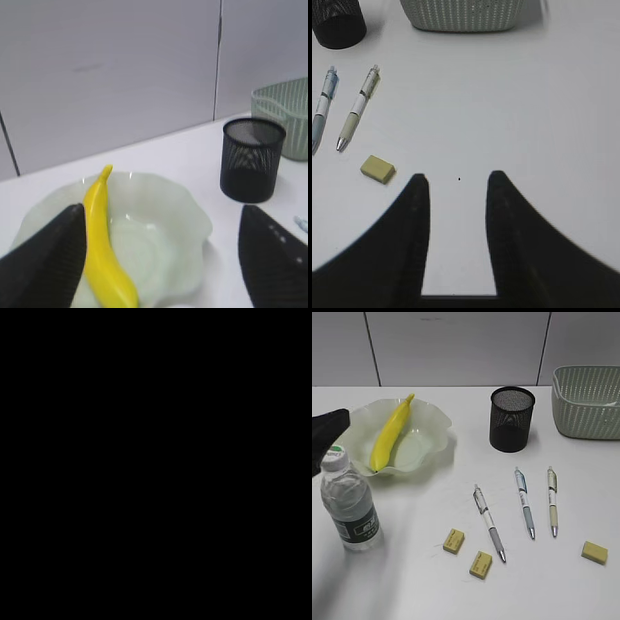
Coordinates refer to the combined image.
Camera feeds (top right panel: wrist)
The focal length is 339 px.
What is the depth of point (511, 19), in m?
0.508
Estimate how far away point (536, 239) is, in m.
0.078
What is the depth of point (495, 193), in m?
0.102
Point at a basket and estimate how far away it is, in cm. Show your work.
Location: (461, 4)
Edge pixels: (401, 4), (522, 4)
Apparent span = 522 - 401 = 121 px
Real span ≈ 17.8 cm
Depth = focal length * real span / apparent span = 339 * 17.8 / 121 = 49.9 cm
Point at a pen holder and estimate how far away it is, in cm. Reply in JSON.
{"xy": [330, 11], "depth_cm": 47.5}
